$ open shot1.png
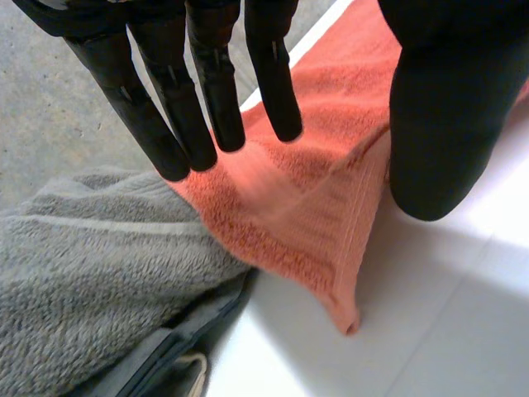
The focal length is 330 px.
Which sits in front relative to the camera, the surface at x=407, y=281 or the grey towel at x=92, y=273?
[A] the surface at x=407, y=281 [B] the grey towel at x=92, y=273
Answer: A
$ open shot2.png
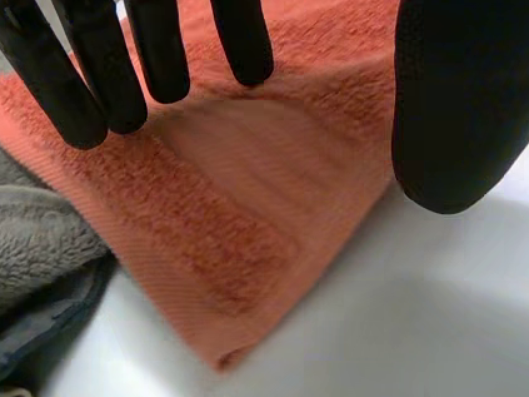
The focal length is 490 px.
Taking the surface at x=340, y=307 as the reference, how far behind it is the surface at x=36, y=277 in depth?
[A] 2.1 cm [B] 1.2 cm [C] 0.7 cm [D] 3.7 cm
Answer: D
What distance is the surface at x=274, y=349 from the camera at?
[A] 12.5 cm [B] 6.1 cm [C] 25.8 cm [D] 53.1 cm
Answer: A
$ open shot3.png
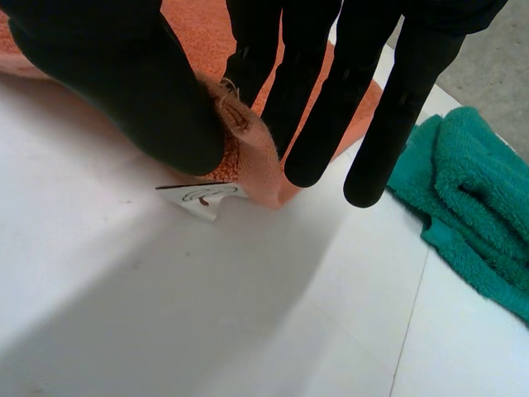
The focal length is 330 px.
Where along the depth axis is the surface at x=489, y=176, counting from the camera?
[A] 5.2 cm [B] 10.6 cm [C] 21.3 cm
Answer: C
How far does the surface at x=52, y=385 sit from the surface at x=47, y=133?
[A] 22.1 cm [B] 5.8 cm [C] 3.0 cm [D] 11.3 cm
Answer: D
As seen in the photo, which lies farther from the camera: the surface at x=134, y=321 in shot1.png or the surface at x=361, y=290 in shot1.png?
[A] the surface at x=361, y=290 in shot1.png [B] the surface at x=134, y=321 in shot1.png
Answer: B
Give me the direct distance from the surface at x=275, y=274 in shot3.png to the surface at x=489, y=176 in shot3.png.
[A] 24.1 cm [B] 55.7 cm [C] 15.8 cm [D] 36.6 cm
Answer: C
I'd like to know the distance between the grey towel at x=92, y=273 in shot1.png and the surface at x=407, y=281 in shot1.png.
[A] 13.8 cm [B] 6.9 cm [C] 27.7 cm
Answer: A
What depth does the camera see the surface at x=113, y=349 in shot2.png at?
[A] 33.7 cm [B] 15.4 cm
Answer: B
